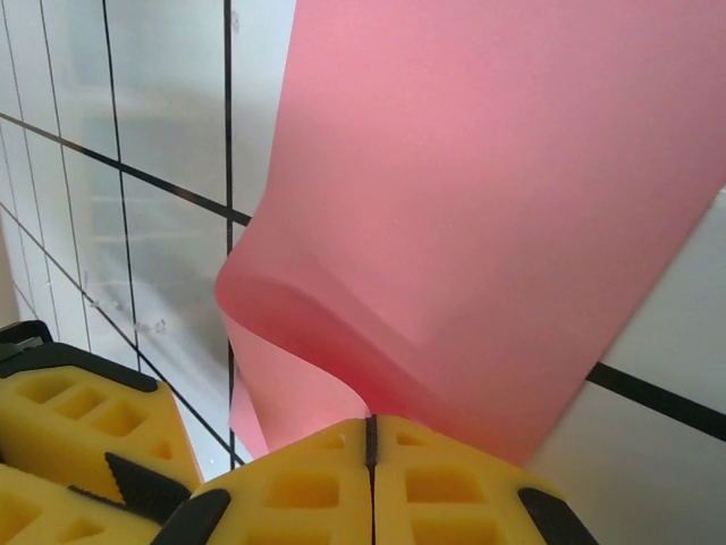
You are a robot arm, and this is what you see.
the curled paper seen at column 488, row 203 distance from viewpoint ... 8.2 cm.
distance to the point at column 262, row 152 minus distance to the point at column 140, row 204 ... -7.4 cm.
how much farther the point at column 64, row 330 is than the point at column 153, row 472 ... 28.9 cm.
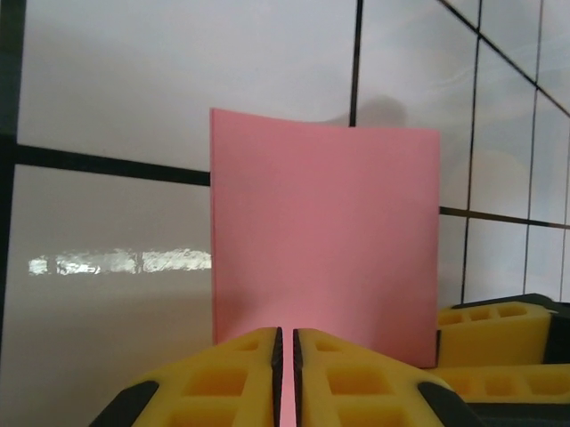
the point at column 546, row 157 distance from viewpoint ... 27.7 cm.
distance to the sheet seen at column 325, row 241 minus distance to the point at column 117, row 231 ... 4.1 cm.
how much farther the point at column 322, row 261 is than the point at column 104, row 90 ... 4.4 cm.
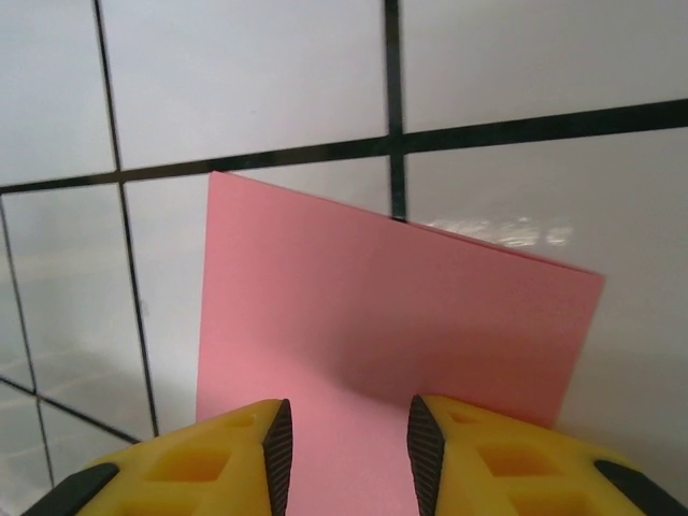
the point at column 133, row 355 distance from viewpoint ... 15.3 cm.
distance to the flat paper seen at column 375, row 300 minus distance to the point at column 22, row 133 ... -7.5 cm.
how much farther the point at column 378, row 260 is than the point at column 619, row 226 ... 2.5 cm.
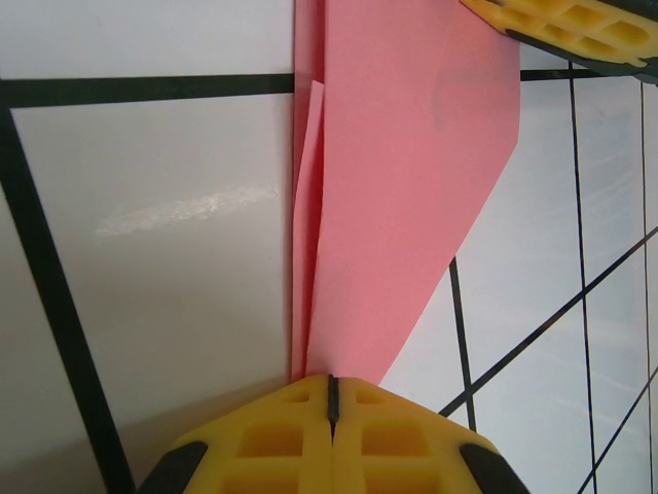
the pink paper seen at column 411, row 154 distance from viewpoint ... 11.1 cm.
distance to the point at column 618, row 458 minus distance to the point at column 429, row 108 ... 12.4 cm.
